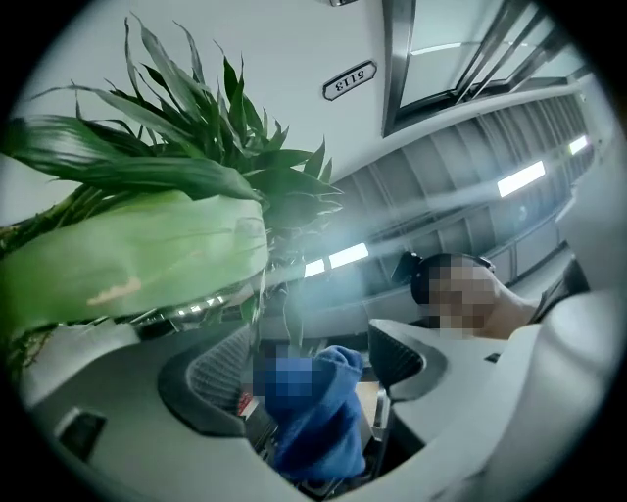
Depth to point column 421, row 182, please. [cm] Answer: 160.0 cm
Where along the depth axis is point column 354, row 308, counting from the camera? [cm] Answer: 213.2 cm
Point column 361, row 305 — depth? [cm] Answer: 208.0 cm
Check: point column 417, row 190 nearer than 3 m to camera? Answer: yes
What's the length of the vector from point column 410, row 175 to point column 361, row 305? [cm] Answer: 196.5 cm
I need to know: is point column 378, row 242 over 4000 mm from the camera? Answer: no
